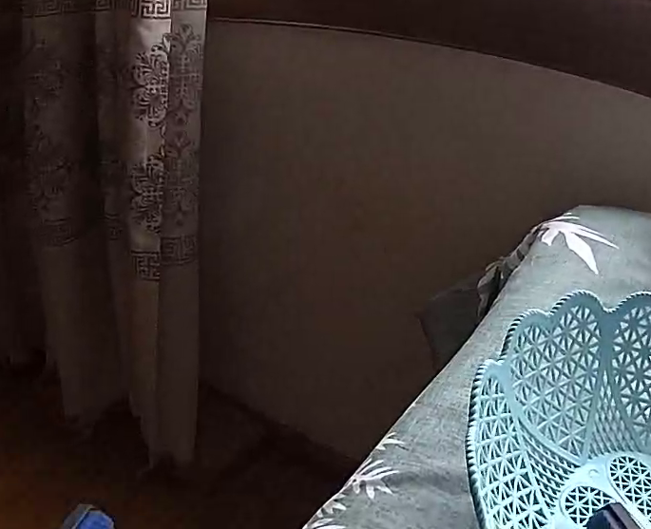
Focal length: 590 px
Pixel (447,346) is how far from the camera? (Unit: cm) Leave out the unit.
75.8
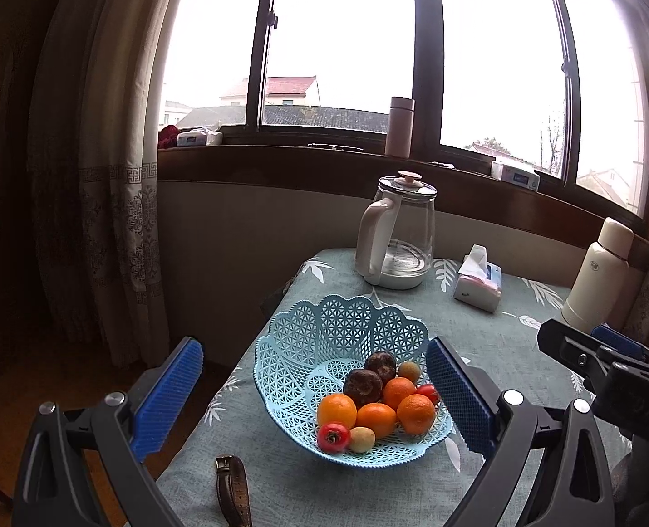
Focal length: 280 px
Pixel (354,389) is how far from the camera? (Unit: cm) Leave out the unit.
26.4
